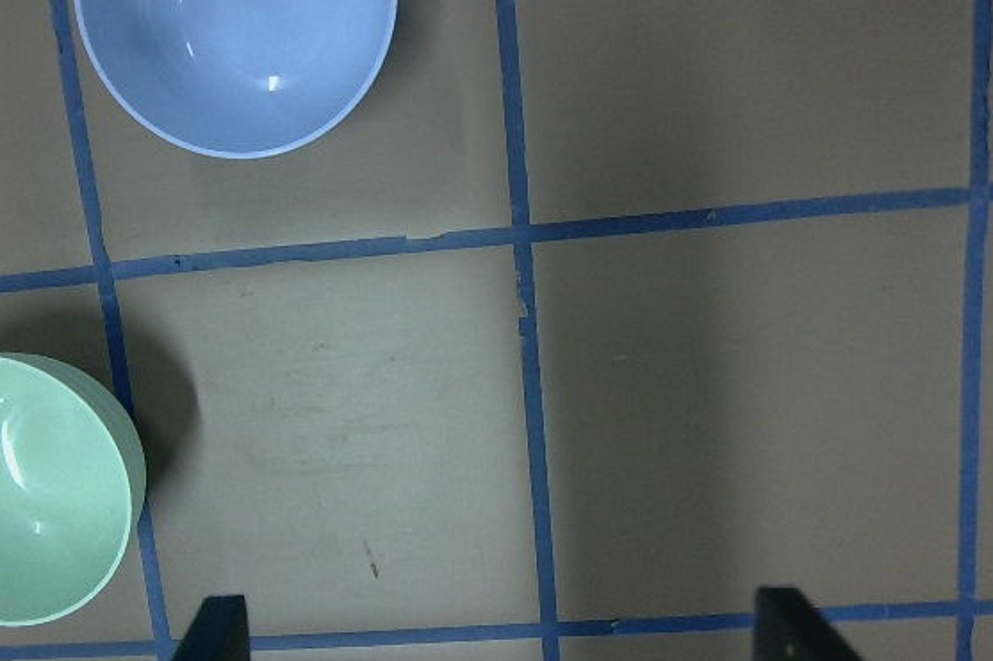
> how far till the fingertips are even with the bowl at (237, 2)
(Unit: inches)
11.7 in
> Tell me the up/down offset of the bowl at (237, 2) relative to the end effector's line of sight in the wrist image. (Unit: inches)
up by 7.4 in
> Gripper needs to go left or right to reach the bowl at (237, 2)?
left
